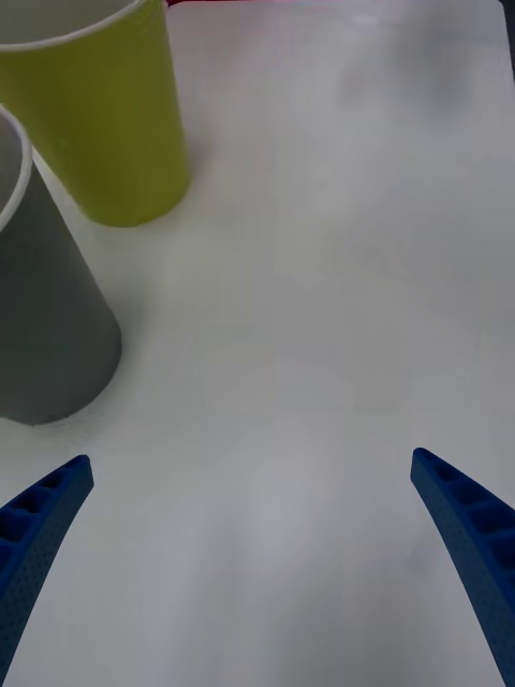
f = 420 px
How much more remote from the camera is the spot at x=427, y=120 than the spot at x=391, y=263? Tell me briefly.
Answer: 99 millimetres more distance.
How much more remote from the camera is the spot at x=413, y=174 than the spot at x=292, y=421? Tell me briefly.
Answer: 126 millimetres more distance.
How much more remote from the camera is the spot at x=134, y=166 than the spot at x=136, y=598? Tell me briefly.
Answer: 110 millimetres more distance.
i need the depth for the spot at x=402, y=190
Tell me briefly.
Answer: Roughly 516 millimetres.
